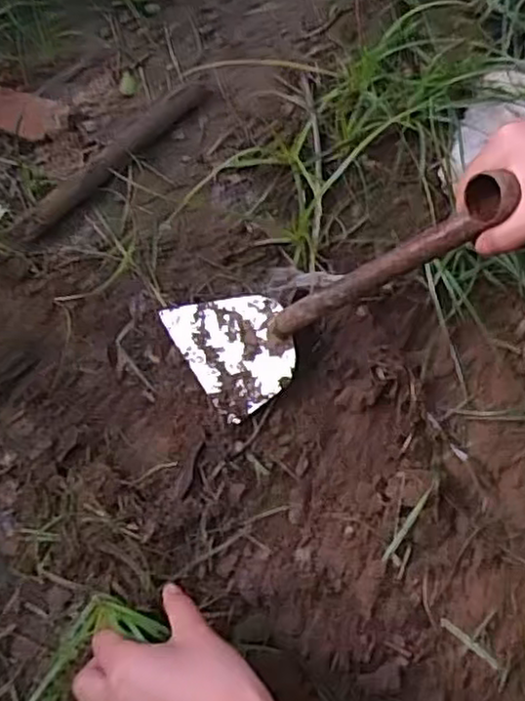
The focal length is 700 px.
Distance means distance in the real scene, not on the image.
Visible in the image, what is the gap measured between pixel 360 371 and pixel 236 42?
1.193 ft

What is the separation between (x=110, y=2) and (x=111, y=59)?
66 mm

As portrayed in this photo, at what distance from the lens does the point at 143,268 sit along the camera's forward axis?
605mm

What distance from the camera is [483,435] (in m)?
0.536

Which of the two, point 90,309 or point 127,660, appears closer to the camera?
point 127,660

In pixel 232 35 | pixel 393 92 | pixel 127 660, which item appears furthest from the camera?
pixel 232 35

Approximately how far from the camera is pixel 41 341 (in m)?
0.593

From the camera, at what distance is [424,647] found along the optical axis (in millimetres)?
484

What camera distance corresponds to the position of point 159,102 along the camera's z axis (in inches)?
26.41

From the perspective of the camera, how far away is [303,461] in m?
0.531

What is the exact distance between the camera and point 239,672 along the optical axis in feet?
1.261

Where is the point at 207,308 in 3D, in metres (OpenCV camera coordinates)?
(-0.044, -0.034, 0.562)

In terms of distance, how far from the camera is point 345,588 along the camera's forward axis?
0.499m

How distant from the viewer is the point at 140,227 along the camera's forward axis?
61.9 centimetres

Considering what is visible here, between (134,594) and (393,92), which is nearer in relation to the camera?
(134,594)

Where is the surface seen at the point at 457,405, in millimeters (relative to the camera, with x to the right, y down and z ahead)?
(152, 43, 544)

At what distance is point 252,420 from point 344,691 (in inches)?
7.61

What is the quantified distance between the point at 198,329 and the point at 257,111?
0.224 m

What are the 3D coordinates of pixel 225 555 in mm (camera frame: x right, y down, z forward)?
(-26, 146, 513)

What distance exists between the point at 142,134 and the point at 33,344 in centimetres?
21.1

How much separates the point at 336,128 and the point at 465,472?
0.322m

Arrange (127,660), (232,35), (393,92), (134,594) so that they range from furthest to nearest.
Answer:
1. (232,35)
2. (393,92)
3. (134,594)
4. (127,660)
